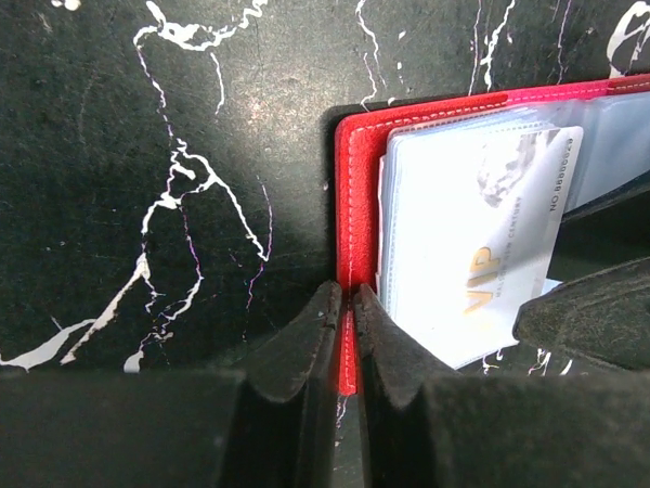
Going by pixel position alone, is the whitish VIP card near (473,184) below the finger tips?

No.

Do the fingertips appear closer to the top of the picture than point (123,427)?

Yes.

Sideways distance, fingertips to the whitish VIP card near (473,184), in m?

Right 0.04 m.

